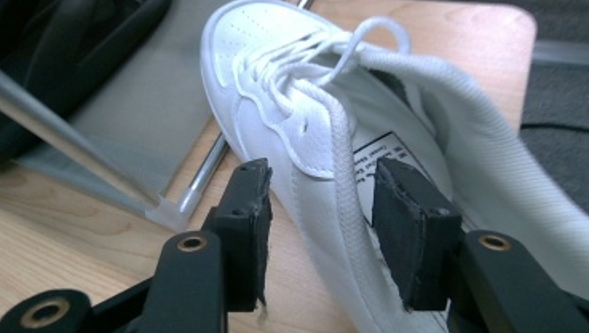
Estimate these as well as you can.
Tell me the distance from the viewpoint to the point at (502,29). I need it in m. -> about 0.245 meters
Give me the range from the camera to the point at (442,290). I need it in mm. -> about 75 millimeters
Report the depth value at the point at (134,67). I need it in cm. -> about 31.3 centimeters
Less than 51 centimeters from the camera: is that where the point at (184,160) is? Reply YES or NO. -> YES
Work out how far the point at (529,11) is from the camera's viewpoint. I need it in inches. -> about 42.9 inches
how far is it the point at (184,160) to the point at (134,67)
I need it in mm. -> about 126 millimeters
